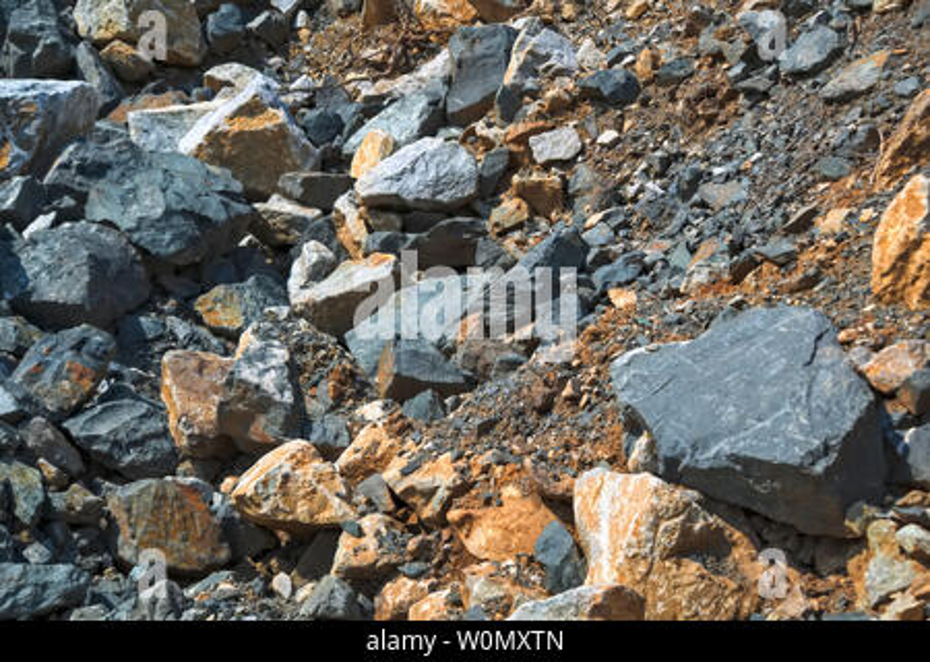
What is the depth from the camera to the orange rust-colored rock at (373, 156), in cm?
652.0
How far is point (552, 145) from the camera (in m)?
6.062
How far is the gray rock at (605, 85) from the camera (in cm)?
613.7
